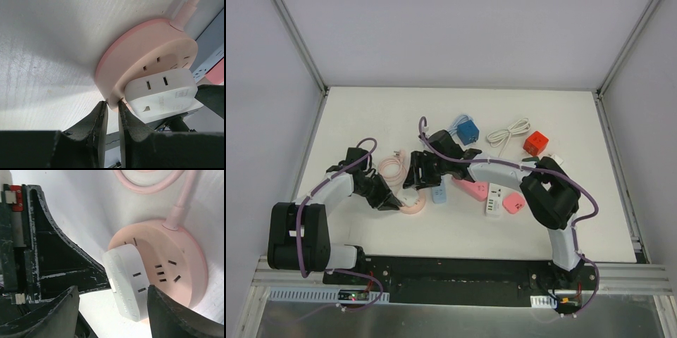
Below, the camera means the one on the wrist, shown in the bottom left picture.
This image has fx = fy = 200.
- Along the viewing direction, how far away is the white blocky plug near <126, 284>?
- The depth is 16.4 cm.
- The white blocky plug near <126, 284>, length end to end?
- I'd guess 6.3 cm.
